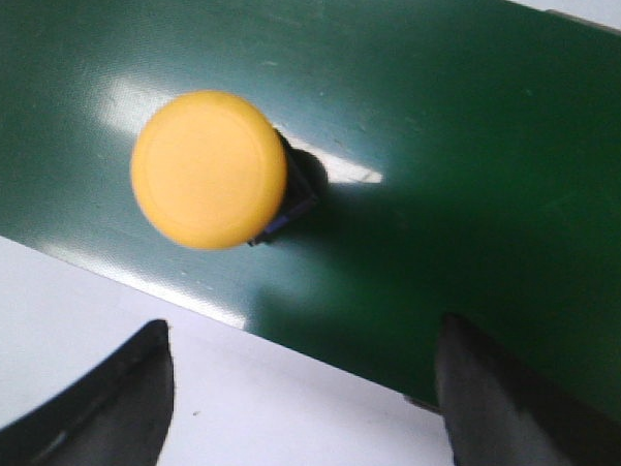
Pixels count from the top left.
Q1. How long would a straight line from point (497,3) to point (270,5) be (cm)?
A1. 8.3

Q2. Point (608,306): more than 10 centimeters from the lens or not?
A2. yes

Q3. Between point (270,5) and point (344,393), which is at greater depth?
A3. point (344,393)

Q4. Does point (364,244) fall at a range of less than 7.8 centimeters from the camera?
A4. no

Q5. Distance from point (364,244) to point (37,154) (cm)?
A5. 13.3

Q6. Camera distance of point (497,3) (cm)?
A6. 18.3

Q7. How far off is point (37,154) from whoever took this picture (cm)?
A7. 20.1

Q8. Distance of point (344,393) relative to point (608,306) (cm)?
A8. 13.2

